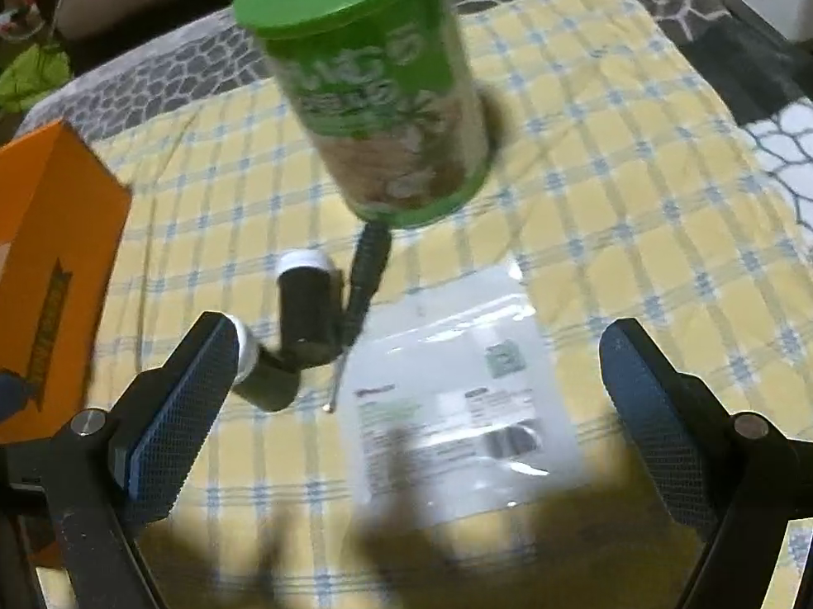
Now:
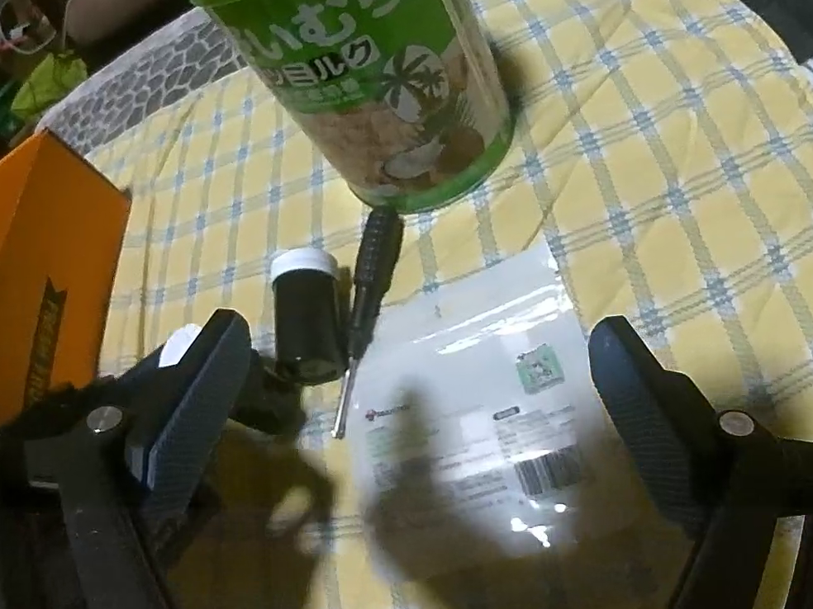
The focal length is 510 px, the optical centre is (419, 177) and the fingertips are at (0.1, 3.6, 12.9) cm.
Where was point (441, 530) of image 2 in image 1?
[421, 489]
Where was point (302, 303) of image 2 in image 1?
[305, 296]
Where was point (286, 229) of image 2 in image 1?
[285, 234]
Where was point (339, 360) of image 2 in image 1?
[334, 346]
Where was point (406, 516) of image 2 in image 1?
[390, 477]
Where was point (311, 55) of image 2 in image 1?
[342, 89]
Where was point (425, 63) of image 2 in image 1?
[431, 104]
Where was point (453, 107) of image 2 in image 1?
[446, 142]
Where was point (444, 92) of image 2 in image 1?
[441, 129]
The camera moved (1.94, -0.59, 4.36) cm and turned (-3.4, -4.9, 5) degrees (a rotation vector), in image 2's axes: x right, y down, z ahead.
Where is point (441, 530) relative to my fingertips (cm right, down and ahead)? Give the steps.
In image 1: (421, 489)
Lens distortion: too large to triangulate
Depth ~ 15.0 cm
Right of the camera ~ 0.8 cm
Down from the camera ~ 12.6 cm
Offset = (right, down, depth) - fingertips = (0.8, 12.6, 15.0) - (0.1, 3.6, 12.9) = (0.7, 9.0, 2.1) cm
Would the fingertips close on that exact spot? no
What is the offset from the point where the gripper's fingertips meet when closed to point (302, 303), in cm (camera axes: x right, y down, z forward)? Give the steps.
In image 1: (305, 296)
Lens distortion: small
Without the rotation = (305, 296) rotated by (3.4, 4.9, -5) degrees = (360, 270)
Disparity in x = 360 - 302 = 58 px
Pixels from centre = 360 - 419 = -59 px
Depth = (focal length * move right - pixels from centre * move ahead) / disparity = (510 * 1.94 - (-59) * 4.36) / 58 = (989.4 - (-257.24)) / 58 = 1246.64 / 58 = 21.5 cm
Right of the camera ~ -5.2 cm
Down from the camera ~ 5.6 cm
Offset = (right, down, depth) - fingertips = (-5.2, 5.6, 21.5) - (0.1, 3.6, 12.9) = (-5.3, 2.0, 8.6) cm
Would the fingertips close on that exact spot? no
